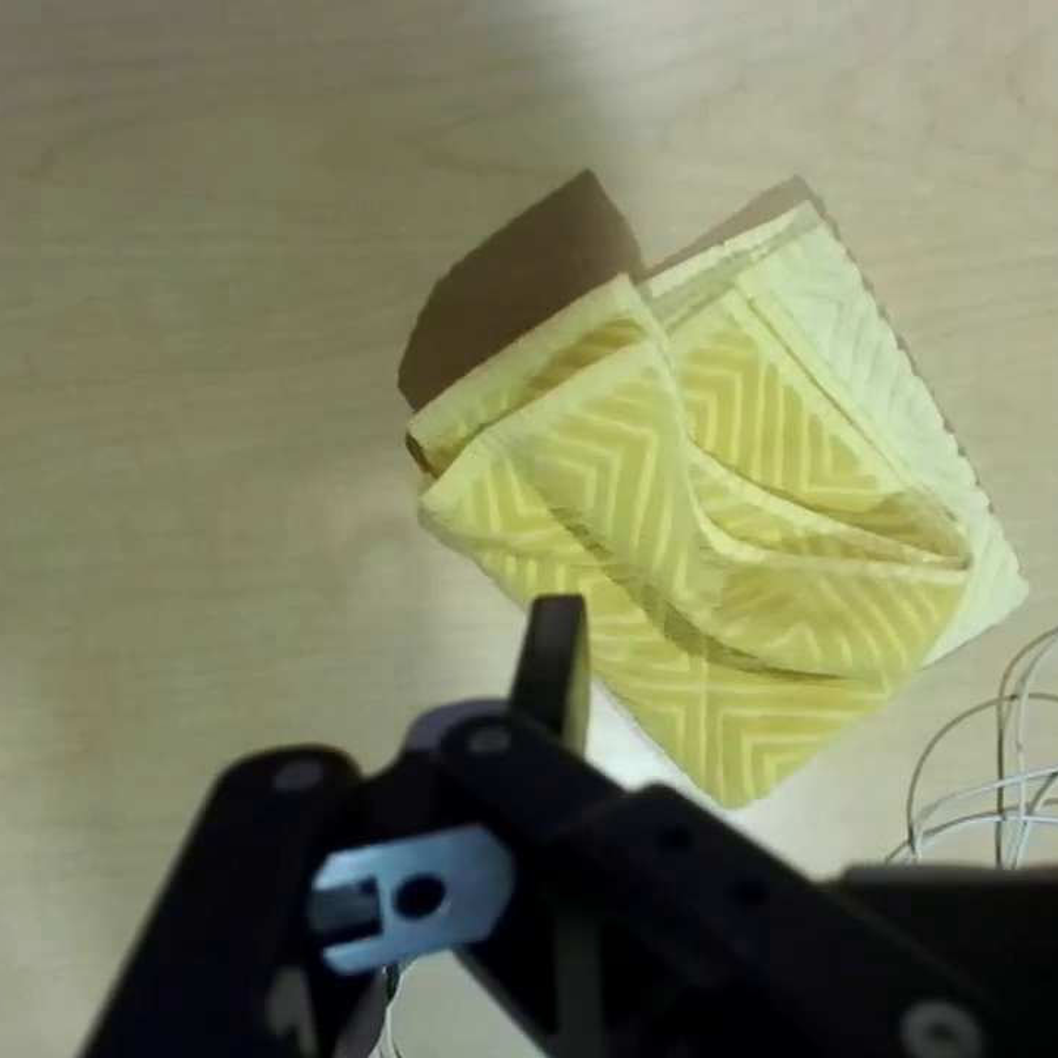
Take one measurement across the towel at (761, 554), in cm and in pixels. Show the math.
Physical size ≈ 20.8 cm
Opposite edges: (574, 302), (875, 708)
Size in pixels = √((875 - 574)² + (708 - 302)²) = 505 px
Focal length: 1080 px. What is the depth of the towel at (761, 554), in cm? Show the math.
Distance = focal length × physical size / size in pixels = 1080 × 20.8 / 505 = 44.5 cm
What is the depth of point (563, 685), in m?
0.131
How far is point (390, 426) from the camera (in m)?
0.444
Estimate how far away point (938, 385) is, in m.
0.477
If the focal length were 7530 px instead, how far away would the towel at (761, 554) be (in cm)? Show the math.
Distance = focal length × physical size / size in pixels = 7530 × 20.8 / 505 = 310.1 cm
